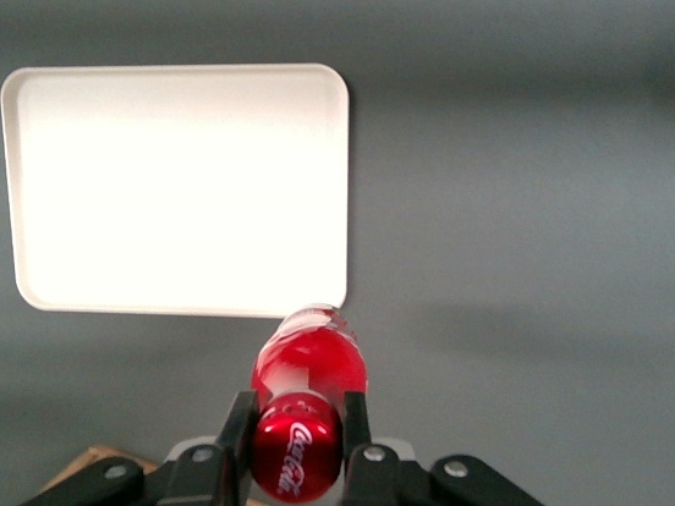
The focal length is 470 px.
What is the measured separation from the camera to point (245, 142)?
503 millimetres

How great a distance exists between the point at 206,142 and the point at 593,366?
0.49 meters

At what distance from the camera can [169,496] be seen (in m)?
0.09

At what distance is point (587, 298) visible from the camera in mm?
512

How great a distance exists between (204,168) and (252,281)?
0.442 feet

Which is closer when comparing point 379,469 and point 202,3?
point 379,469

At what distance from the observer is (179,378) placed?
0.54 meters

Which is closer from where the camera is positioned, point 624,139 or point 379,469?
point 379,469

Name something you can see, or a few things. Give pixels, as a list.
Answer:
- bottle (306,383)

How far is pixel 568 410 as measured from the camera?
20.81 inches

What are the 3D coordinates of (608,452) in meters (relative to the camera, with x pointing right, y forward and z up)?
(0.305, 0.533, -0.226)

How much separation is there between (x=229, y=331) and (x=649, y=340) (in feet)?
1.51

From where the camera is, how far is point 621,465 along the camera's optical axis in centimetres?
53.5

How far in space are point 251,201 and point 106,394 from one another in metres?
0.29

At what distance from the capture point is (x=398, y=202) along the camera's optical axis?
50.6 cm

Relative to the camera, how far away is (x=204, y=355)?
1.762ft

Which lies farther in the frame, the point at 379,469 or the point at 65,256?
the point at 65,256

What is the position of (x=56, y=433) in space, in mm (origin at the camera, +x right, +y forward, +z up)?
(-342, 558, -220)
